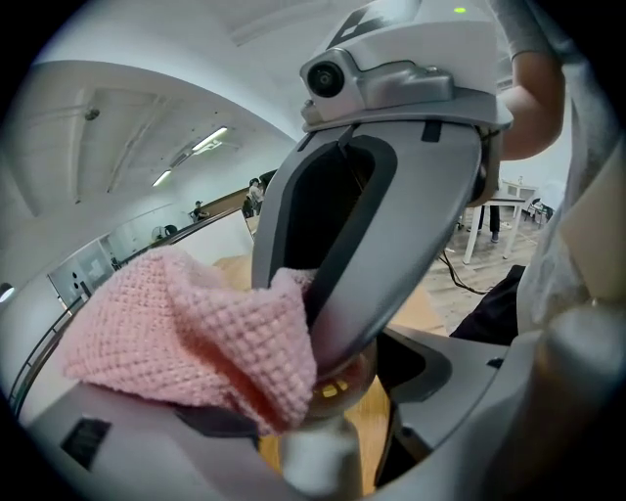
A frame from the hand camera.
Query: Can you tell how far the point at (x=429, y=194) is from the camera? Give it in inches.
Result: Approximately 1.6 inches.
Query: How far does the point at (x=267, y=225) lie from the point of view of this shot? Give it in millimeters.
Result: About 84 millimeters from the camera.
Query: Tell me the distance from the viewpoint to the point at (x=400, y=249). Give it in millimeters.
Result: Approximately 40 millimeters.
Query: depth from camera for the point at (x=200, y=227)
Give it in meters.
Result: The depth is 0.790 meters.
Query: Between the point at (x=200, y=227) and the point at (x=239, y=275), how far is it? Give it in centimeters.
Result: I'd say 48.0 centimeters.
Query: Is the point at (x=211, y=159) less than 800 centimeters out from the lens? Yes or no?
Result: yes
